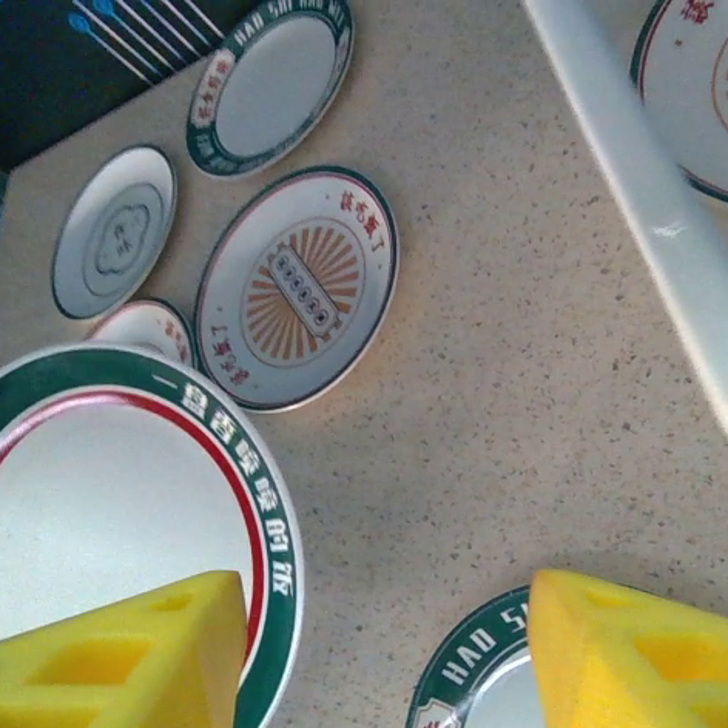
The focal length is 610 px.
Query: to reach the green-rimmed plate at x=475, y=690 the gripper should move how much each direction in its frame
A rough figure will do.
Result: Right by 2 inches, down by 7 inches and forward by 5 inches
